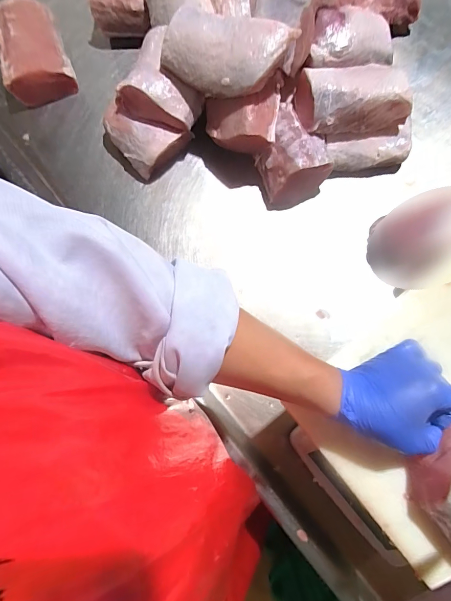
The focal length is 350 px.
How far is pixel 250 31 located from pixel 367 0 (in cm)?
36.9

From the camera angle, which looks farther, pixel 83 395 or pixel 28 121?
pixel 28 121

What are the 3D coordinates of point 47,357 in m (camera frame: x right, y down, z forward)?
(-0.107, 0.035, 0.220)

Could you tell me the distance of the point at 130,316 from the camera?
29.6cm

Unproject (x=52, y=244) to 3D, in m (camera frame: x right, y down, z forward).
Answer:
(-0.113, -0.036, 0.242)

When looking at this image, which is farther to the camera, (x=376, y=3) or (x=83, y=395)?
(x=376, y=3)

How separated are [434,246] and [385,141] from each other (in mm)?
221

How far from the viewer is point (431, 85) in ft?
2.412

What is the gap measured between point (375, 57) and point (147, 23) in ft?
1.415

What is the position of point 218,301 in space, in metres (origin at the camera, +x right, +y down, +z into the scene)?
(-0.006, 0.002, 0.303)

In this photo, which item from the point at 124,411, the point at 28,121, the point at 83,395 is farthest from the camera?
the point at 28,121

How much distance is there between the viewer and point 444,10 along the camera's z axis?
2.606ft

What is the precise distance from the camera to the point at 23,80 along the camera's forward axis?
2.246 ft

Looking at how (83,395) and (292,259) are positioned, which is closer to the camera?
(83,395)

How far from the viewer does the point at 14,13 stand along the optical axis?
69.0 cm

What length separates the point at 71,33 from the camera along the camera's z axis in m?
0.795

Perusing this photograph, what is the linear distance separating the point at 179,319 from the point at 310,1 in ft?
1.963

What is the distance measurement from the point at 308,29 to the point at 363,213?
0.315 metres

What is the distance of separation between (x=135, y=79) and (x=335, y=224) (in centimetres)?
41.6

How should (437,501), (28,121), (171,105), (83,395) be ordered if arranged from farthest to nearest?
(28,121), (171,105), (437,501), (83,395)

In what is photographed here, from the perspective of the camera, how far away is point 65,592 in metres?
0.160

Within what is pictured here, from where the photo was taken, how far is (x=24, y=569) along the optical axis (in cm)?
15.3

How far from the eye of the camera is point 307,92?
611mm
